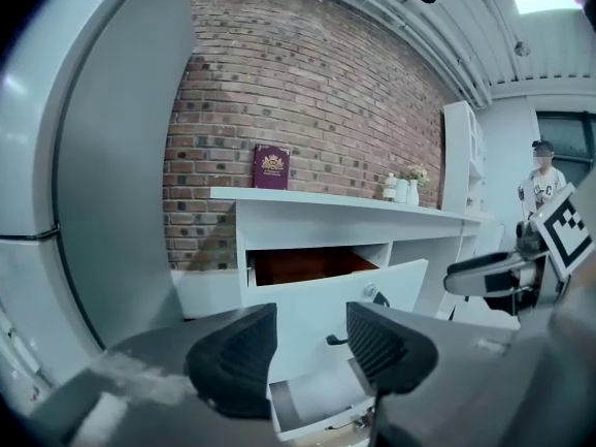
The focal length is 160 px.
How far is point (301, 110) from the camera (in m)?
0.699
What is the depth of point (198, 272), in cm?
66.3
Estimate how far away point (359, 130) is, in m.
0.843
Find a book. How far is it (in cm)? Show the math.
Pixel: (272, 166)
Edges: (253, 166), (289, 168)
Span in pixels = √((289 - 253)² + (168 - 166)²) = 36 px
Real span ≈ 16.2 cm
Depth = focal length · real span / span in pixels = 160 · 16.2 / 36 = 72.0 cm
